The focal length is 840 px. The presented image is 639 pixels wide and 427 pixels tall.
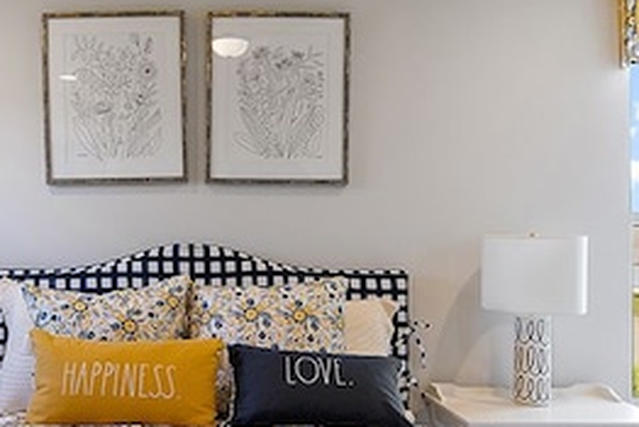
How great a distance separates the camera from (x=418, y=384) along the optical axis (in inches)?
126

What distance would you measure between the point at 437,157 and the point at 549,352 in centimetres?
82

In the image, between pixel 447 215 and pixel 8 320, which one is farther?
pixel 447 215

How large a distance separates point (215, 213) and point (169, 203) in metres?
0.18

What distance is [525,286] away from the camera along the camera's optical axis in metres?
2.91

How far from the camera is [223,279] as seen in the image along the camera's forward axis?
301 cm

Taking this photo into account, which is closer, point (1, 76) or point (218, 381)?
point (218, 381)

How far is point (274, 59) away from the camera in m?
3.19

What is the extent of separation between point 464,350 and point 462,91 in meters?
0.97

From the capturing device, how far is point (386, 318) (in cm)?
292

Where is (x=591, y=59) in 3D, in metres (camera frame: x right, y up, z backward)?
(0.99, 0.56, -3.40)

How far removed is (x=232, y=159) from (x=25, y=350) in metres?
1.05

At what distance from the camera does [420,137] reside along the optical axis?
329cm

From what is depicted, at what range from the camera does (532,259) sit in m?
2.91

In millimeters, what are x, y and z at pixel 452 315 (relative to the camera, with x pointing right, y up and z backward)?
(487, -392, -3259)

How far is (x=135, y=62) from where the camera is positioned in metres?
3.11

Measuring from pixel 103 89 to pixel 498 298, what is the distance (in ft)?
5.21

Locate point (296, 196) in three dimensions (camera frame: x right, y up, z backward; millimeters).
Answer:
(-96, 59, -3197)

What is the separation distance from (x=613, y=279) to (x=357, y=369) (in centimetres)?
134

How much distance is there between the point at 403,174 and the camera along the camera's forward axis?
327 cm
